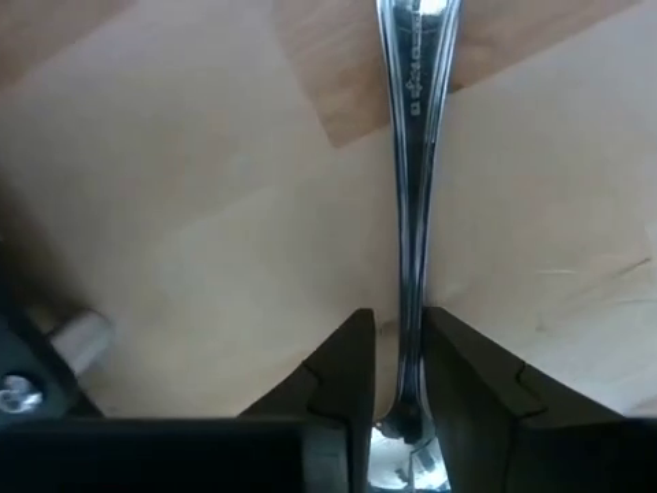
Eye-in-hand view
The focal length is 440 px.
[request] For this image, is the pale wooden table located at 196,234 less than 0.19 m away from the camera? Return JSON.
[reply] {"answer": true}
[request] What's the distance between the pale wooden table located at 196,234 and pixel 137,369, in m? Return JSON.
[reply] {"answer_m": 0.047}
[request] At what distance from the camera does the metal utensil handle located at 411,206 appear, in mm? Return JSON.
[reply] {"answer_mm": 96}
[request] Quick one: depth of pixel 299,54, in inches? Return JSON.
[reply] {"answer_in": 3.6}
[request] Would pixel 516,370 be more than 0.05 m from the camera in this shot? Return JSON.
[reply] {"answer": true}
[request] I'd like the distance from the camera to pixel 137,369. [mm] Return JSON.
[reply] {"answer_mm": 127}
